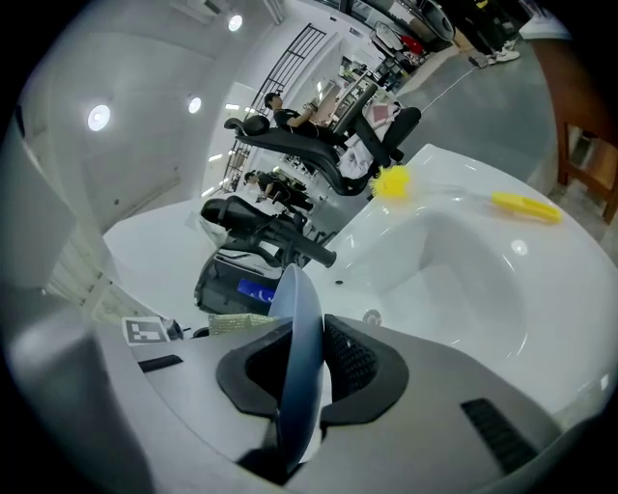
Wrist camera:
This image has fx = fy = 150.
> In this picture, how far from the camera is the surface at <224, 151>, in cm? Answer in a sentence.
In this image, the depth of the surface at <224, 151> is roughly 450.6 cm.
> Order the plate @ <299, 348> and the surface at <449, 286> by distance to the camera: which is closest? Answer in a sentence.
Of the plate @ <299, 348> and the surface at <449, 286>, the lower depth value goes to the plate @ <299, 348>.
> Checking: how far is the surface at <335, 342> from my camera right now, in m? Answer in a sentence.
From the viewpoint of this photo, the surface at <335, 342> is 0.083 m away.
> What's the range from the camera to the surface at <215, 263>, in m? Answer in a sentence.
From the viewpoint of this photo, the surface at <215, 263> is 1.285 m away.
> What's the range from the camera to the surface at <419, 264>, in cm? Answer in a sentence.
The z-distance from the camera to the surface at <419, 264> is 25.8 cm.
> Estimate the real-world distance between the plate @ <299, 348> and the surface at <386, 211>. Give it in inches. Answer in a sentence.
A straight line from the plate @ <299, 348> to the surface at <386, 211> would be 10.7 in long.
